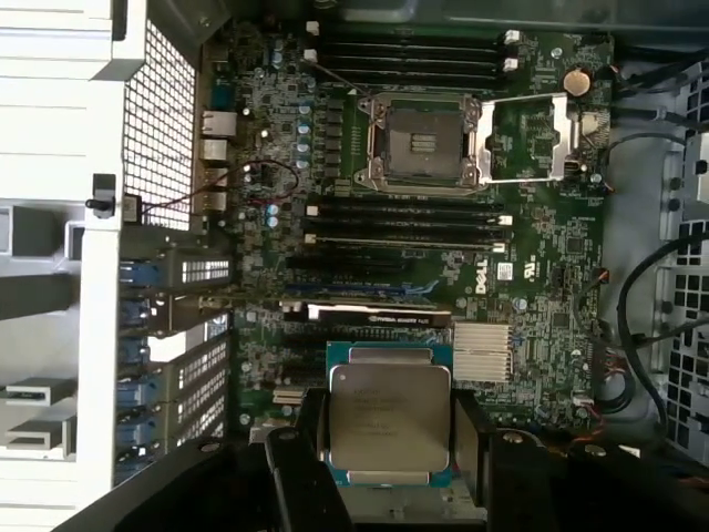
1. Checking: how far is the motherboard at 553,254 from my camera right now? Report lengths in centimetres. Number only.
34.0
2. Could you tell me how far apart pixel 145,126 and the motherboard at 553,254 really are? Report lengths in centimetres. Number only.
29.5
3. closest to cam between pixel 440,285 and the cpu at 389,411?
cpu at 389,411
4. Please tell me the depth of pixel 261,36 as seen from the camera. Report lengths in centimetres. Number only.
33.6
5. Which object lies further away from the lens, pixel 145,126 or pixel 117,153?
pixel 145,126
